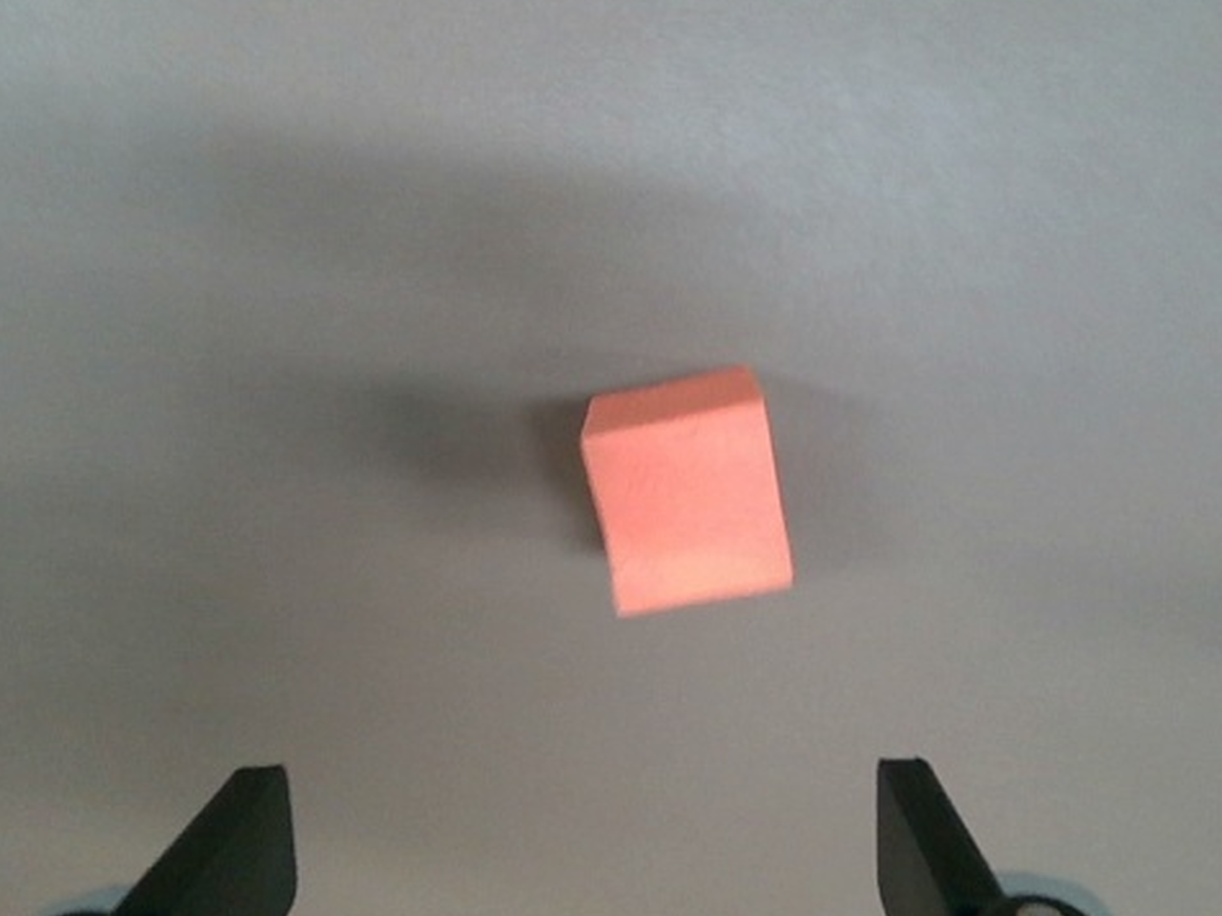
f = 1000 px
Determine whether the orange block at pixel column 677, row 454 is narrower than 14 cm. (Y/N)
Y.
